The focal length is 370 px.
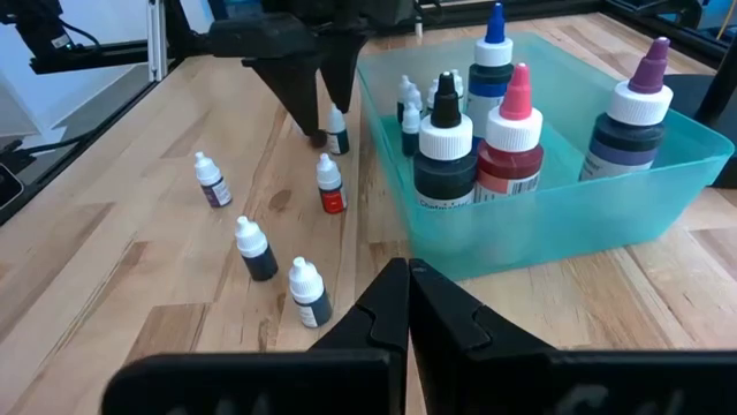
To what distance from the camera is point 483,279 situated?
0.760ft

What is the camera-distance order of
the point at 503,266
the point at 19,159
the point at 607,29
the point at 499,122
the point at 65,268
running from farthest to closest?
the point at 607,29 → the point at 19,159 → the point at 65,268 → the point at 503,266 → the point at 499,122

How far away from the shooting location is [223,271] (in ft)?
0.85

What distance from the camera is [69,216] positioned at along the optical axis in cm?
32.8

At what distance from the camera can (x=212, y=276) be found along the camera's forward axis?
0.26m

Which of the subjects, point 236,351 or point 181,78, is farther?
point 181,78

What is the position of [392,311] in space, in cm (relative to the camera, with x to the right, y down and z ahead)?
(0.4, 1.9, 7.1)

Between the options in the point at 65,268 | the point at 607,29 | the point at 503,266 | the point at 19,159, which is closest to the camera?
the point at 503,266

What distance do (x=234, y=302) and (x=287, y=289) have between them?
34 mm

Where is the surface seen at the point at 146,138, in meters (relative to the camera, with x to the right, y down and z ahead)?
(-0.262, -0.082, 0.432)

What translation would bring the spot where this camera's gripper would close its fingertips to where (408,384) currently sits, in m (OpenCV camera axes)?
(0.007, 0.068, 0.077)

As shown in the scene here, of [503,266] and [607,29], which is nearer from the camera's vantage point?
[503,266]

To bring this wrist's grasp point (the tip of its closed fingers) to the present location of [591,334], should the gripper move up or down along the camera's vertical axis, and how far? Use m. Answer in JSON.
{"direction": "down", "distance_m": 0.047}

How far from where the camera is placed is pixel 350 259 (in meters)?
0.26

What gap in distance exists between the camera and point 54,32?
58.5cm

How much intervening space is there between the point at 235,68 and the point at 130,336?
482mm

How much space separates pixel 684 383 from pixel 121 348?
26.3cm

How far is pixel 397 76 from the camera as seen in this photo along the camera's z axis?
1.256 feet

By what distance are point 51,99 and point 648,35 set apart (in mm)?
2100

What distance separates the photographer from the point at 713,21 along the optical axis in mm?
494

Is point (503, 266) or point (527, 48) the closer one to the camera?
point (503, 266)

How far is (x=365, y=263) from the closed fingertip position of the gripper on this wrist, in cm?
14.5

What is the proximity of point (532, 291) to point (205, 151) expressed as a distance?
1.110 ft

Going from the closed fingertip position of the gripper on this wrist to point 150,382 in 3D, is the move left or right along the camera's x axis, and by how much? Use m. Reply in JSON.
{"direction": "left", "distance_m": 0.032}

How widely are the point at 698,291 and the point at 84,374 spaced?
348 millimetres

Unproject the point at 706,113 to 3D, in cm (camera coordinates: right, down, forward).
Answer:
(27.4, -7.9, 30.6)

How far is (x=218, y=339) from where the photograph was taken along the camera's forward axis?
0.713 ft
